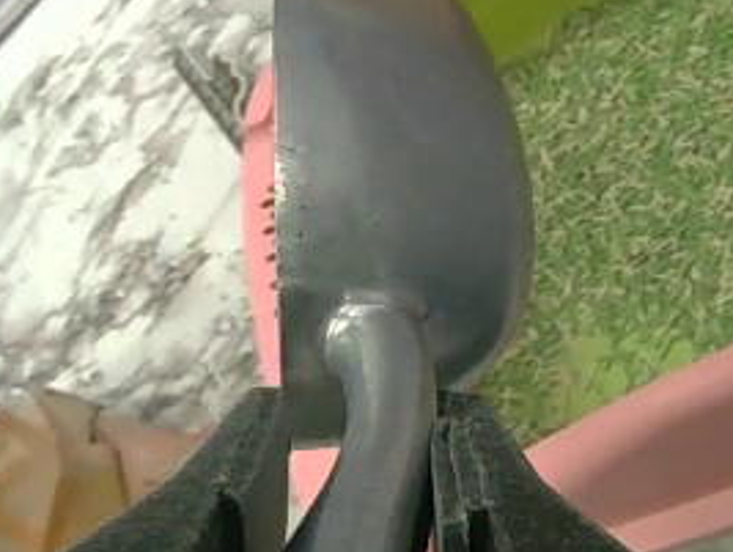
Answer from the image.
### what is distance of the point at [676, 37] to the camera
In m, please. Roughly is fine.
0.47 meters

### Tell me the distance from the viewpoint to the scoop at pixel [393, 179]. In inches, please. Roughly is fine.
6 inches

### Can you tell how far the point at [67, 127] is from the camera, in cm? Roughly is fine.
82 centimeters

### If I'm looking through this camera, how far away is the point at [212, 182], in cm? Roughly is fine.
69 centimeters

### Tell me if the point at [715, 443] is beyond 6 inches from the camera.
yes

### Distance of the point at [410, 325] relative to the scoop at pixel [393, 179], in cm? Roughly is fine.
2 centimeters

